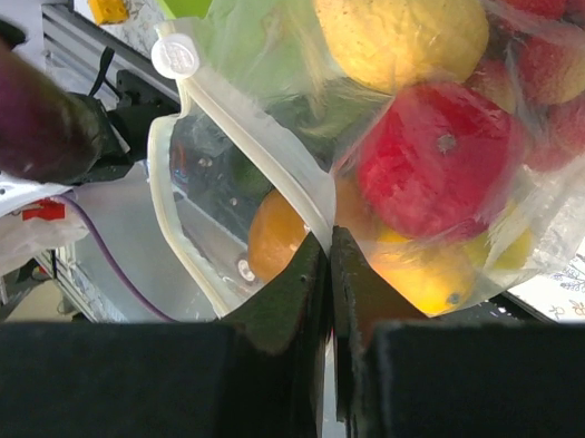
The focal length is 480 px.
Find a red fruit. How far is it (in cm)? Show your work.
Pixel: (441, 147)
Endpoints: (395, 229), (485, 98)
Apparent size = sqrt((485 - 395)**2 + (229 - 98)**2) = 159 px
Actual size ~ 6.4 cm
Distance from the camera = focal length * actual size / apparent size = 480 * 6.4 / 159 = 19.3 cm
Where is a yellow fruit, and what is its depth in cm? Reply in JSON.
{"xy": [396, 0], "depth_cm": 19.1}
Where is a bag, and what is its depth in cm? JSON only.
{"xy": [399, 69], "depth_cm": 19.1}
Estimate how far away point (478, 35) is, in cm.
20.0
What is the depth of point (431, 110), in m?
0.186
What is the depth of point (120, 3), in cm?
56.3
